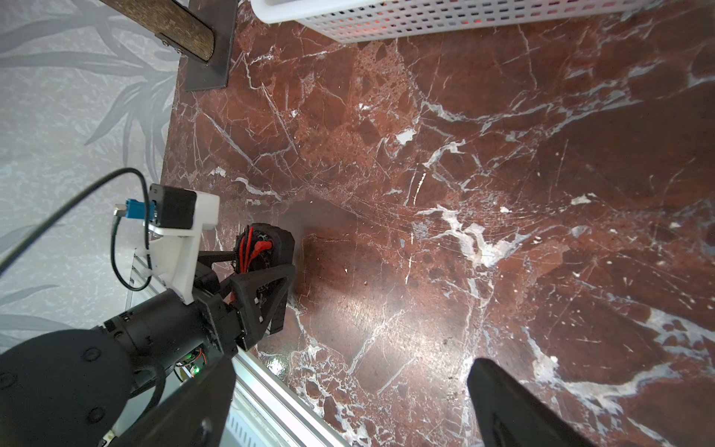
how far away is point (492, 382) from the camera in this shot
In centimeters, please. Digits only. 8.2
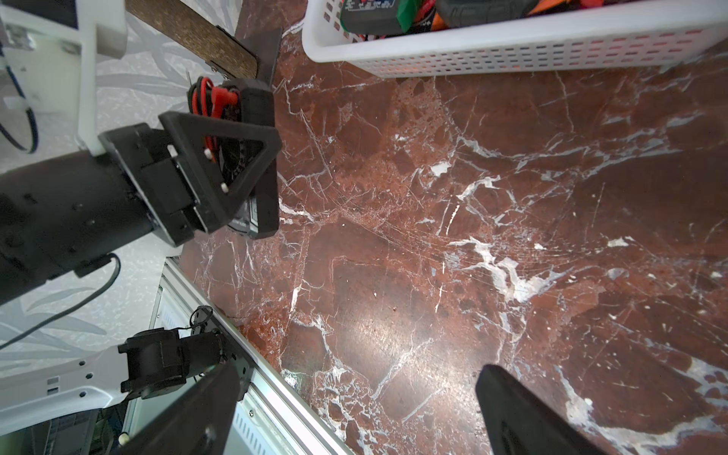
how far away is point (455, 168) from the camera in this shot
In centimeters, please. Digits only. 27.7
